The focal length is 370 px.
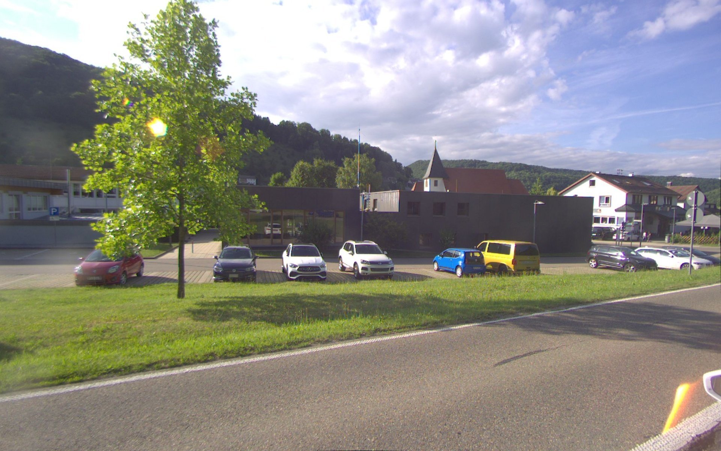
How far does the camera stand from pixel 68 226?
2811 cm

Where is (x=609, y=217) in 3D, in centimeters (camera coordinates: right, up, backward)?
(4051, 165, -6090)

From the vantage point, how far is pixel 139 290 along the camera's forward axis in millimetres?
12023

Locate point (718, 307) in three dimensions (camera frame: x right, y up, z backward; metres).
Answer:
(7.00, -1.50, -7.28)

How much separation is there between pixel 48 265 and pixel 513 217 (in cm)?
3564

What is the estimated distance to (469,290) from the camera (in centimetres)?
1052

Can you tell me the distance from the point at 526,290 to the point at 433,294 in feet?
8.49

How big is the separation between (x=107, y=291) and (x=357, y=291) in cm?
824

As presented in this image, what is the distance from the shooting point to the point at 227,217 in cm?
909

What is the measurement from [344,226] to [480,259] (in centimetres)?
1345

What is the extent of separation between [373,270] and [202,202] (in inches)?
405

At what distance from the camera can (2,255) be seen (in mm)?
22563

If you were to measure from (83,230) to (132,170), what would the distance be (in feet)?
80.6

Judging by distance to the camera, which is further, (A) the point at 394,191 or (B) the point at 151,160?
(A) the point at 394,191

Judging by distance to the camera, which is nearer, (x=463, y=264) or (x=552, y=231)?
(x=463, y=264)

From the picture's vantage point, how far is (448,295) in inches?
380

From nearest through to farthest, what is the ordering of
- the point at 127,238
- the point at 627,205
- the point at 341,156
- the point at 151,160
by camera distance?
the point at 127,238 → the point at 151,160 → the point at 627,205 → the point at 341,156

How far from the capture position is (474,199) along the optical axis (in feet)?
114

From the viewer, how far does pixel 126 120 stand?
30.7 feet

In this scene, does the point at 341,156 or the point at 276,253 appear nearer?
the point at 276,253

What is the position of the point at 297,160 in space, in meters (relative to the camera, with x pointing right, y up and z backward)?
(-10.57, 10.48, -59.45)

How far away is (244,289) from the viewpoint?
39.7 ft

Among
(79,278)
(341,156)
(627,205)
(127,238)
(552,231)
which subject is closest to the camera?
(127,238)
